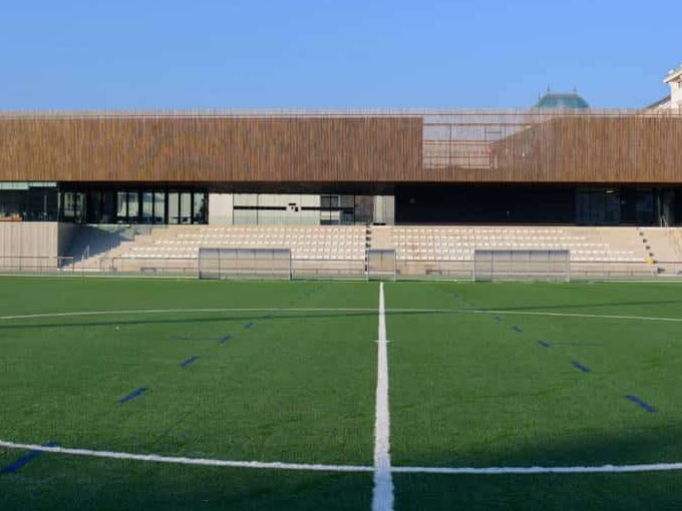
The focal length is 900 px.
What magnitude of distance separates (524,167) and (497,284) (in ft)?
66.6

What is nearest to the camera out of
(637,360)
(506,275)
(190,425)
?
(190,425)

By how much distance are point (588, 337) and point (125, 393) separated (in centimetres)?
1015

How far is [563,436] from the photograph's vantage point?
8.21m

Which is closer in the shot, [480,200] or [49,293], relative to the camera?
[49,293]

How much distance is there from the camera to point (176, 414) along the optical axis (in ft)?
30.0

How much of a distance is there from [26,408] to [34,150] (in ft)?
181

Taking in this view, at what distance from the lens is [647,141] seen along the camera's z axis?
60.0 m

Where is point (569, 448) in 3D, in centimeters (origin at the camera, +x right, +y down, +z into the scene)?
(195, 165, 772)

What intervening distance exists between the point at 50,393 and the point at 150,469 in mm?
3956

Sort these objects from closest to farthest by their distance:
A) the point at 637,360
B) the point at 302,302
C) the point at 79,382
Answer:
the point at 79,382
the point at 637,360
the point at 302,302

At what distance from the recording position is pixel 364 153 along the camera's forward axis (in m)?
60.9

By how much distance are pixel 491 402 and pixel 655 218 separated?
196ft

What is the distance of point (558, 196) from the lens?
65.8 m

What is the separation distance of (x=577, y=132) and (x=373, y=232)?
15468 millimetres

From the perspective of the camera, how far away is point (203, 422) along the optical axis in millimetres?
8734

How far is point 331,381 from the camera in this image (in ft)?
37.5

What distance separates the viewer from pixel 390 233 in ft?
207

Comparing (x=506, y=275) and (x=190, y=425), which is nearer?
(x=190, y=425)

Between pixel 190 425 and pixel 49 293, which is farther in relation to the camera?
pixel 49 293

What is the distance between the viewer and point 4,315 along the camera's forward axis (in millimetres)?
21611

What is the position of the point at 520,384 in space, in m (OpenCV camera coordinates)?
(2.24, 1.61, 11.30)

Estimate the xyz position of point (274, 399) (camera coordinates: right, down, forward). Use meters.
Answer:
(-0.75, 1.61, 10.05)
